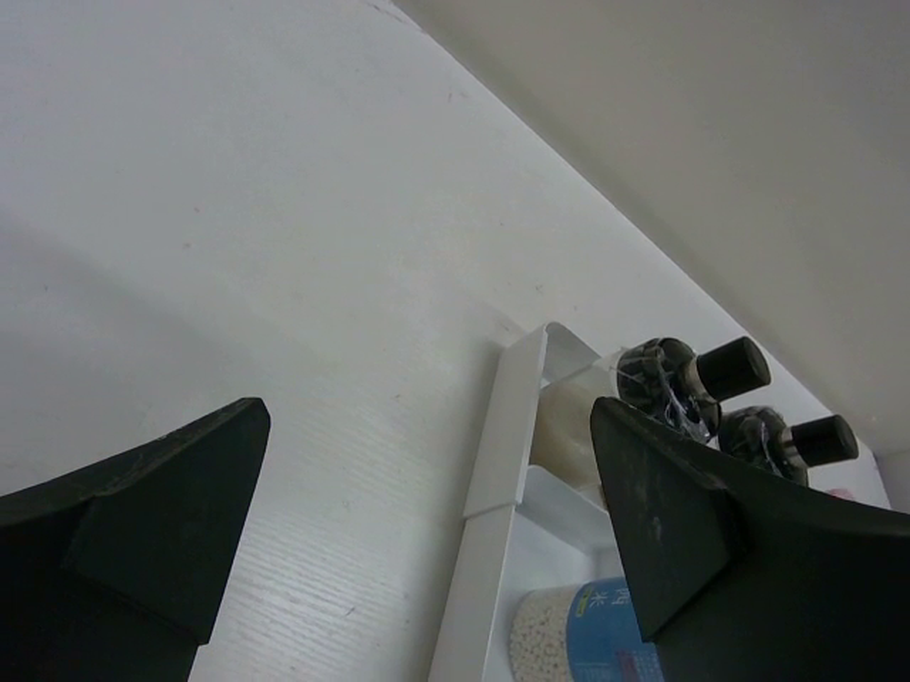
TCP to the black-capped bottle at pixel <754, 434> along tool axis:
7.7 centimeters
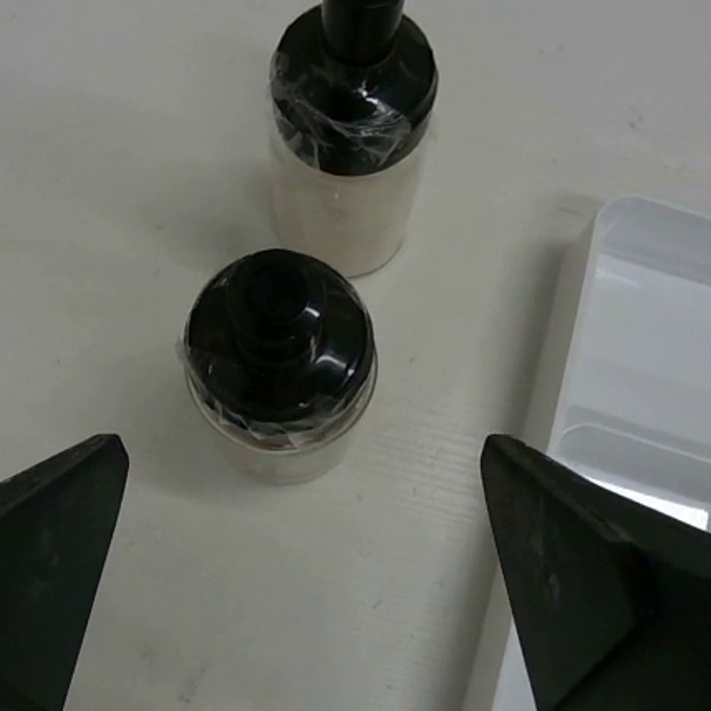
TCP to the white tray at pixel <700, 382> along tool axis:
10.8 centimeters
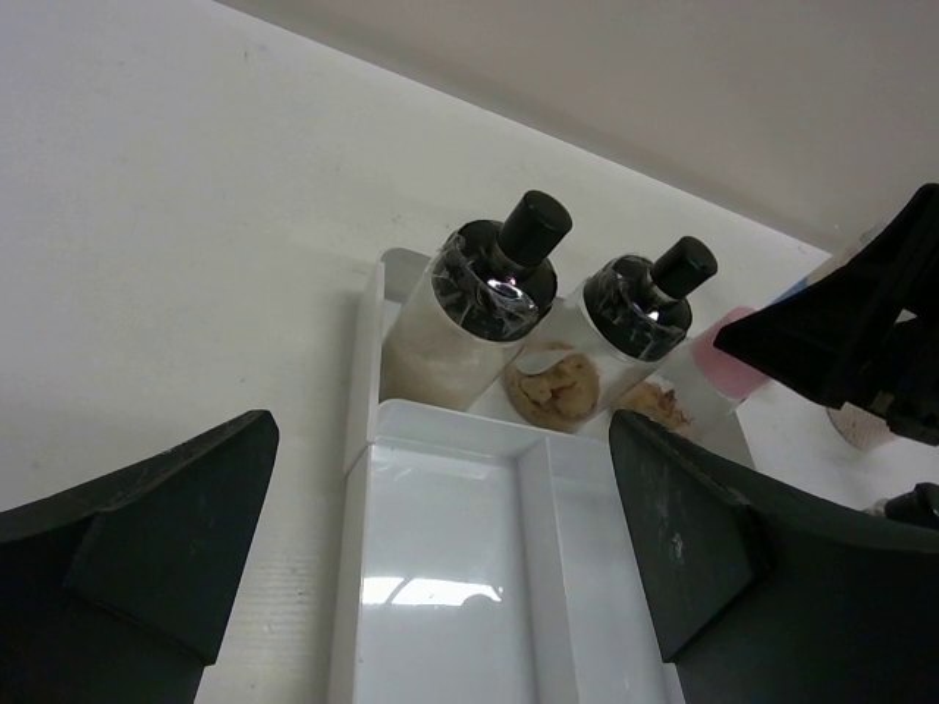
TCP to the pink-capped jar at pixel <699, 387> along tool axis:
12.5 centimeters
